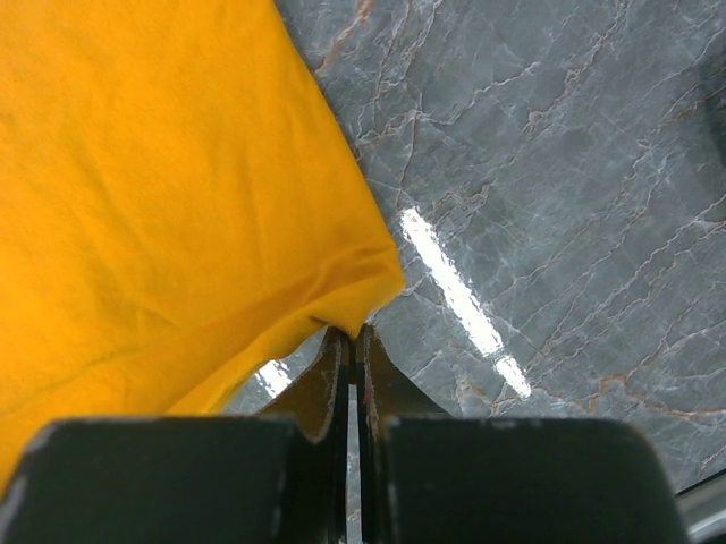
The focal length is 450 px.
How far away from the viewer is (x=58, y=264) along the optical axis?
0.693ft

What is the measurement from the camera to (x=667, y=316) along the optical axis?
0.214 m

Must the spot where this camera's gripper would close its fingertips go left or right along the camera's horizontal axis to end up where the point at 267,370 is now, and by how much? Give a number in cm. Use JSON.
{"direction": "left", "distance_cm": 4.5}

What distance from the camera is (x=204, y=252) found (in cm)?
21.0

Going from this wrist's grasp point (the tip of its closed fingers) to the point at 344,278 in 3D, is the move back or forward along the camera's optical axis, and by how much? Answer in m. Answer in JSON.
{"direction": "forward", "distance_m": 0.062}

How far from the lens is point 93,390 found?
0.223 meters

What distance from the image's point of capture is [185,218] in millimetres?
207

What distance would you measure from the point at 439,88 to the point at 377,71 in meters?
0.029

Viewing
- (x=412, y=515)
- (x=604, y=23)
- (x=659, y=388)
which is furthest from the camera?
(x=659, y=388)

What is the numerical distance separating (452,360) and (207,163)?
14.9cm

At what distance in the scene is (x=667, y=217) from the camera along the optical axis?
206 mm

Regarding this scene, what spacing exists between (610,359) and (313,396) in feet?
0.616

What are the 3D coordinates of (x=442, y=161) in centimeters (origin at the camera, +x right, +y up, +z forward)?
(3.8, 5.1, 20.3)

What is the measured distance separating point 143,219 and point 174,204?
17 mm

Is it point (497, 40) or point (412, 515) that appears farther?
point (497, 40)

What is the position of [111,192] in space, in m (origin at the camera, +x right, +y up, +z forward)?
(-0.116, 0.038, 0.205)

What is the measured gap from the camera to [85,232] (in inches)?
8.21

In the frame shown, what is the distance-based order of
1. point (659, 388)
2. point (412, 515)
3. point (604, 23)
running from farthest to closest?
point (659, 388) → point (604, 23) → point (412, 515)

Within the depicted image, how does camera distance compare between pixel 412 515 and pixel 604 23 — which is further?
pixel 604 23

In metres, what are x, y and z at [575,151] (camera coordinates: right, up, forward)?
(0.098, 0.056, 0.202)

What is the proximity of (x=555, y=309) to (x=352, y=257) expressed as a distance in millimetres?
102

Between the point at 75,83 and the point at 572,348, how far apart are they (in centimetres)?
26.4

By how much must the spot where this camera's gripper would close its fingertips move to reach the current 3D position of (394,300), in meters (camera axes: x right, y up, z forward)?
(0.018, 0.007, 0.066)

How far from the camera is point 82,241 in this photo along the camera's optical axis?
0.687 feet

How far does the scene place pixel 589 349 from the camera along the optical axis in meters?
0.217

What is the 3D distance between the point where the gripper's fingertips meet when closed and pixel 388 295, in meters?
0.065

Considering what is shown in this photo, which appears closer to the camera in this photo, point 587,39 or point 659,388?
point 587,39
